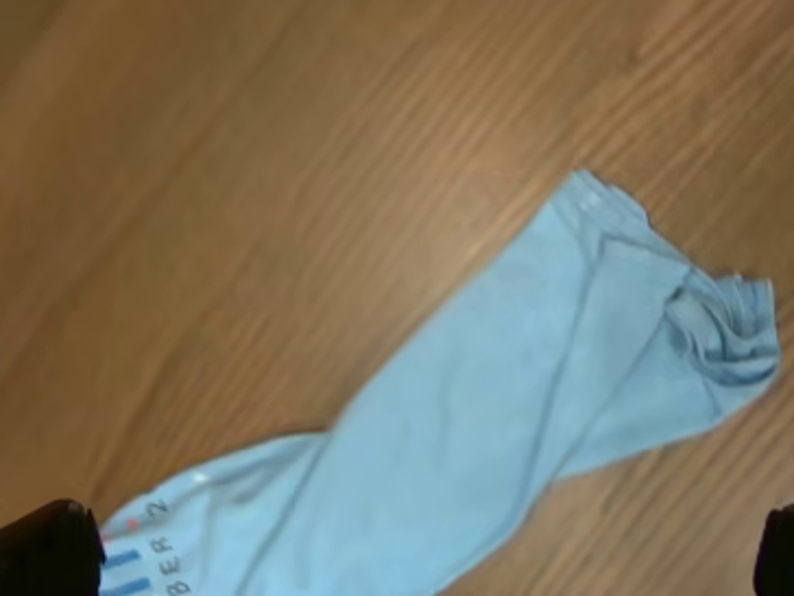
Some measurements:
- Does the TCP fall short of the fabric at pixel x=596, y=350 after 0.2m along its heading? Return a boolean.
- True
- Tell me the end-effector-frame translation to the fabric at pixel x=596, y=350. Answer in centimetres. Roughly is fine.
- Right 10cm / down 14cm / forward 29cm
